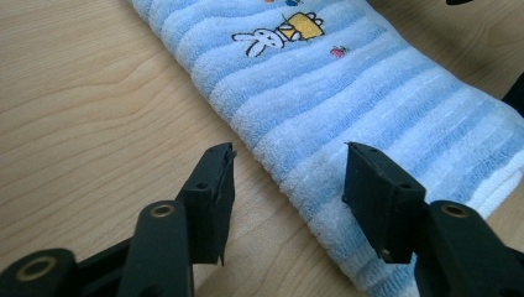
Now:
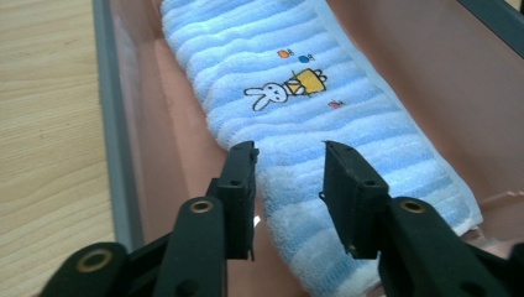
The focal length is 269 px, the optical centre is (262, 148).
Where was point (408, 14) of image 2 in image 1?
out of view
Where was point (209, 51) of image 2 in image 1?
out of view
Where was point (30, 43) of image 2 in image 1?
out of view
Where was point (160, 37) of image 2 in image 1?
out of view
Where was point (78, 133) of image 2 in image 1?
out of view
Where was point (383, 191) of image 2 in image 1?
on the gripper
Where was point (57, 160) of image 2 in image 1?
out of view
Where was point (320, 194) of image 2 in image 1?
moved
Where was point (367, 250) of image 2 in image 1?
on the gripper
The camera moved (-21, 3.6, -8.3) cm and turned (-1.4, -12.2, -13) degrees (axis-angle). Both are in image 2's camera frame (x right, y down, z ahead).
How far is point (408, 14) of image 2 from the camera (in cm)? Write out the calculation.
In image 1: out of view, so can't triangulate
Depth by eye: about 18.3 cm
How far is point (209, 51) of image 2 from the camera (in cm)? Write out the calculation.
In image 1: out of view, so can't triangulate
Depth by eye: about 19.9 cm
